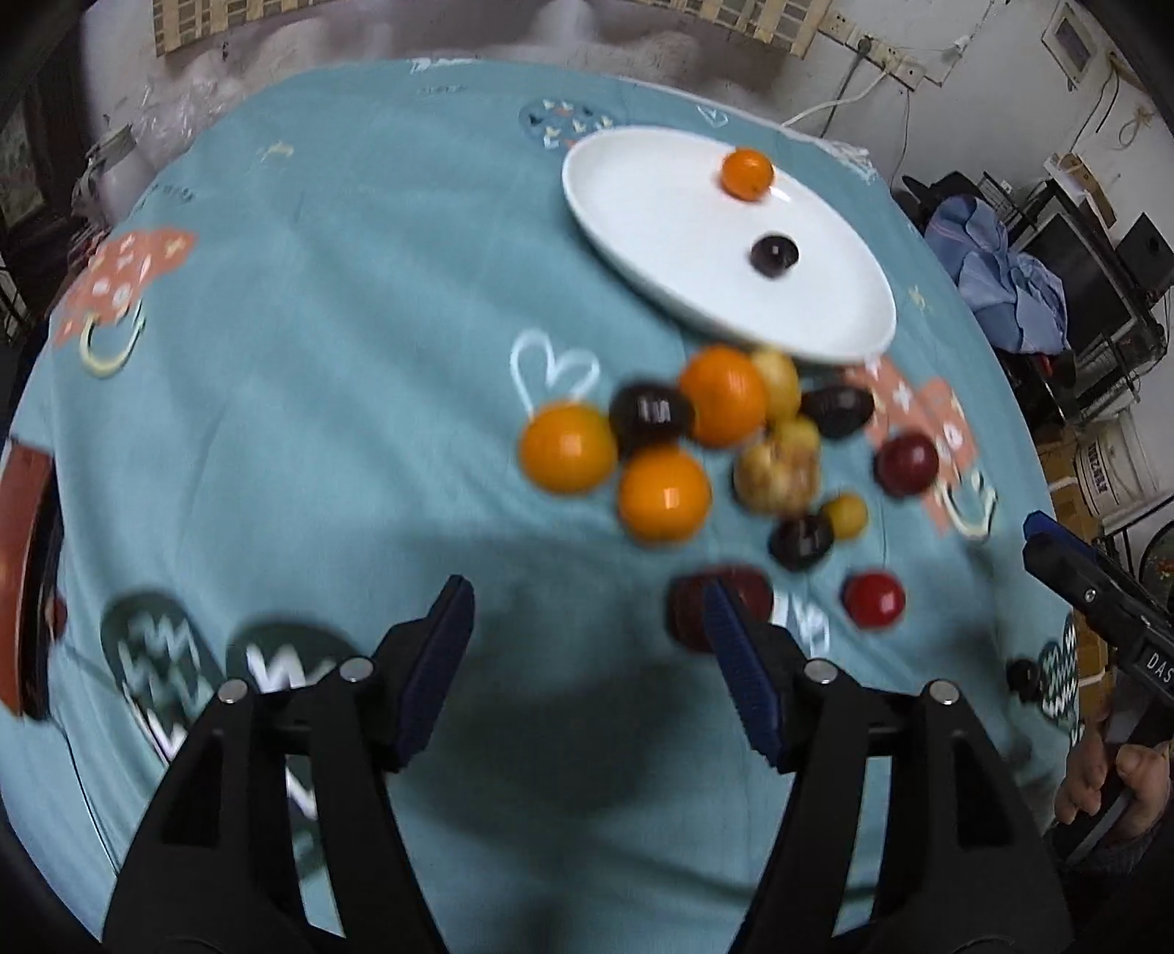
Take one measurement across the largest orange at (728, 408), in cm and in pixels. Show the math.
Real size ≈ 4.4 cm
Edge pixels: (710, 346), (738, 442)
Size in pixels = sqrt((738 - 710)^2 + (442 - 346)^2) = 100 px
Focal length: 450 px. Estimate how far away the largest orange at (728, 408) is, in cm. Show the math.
Depth = focal length * real size / size in pixels = 450 * 4.4 / 100 = 19.8 cm
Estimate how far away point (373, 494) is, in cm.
16.9
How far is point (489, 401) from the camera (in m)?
0.197
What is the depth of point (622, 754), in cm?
14.7
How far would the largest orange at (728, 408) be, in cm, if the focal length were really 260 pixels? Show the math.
Depth = focal length * real size / size in pixels = 260 * 4.4 / 100 = 11.4 cm
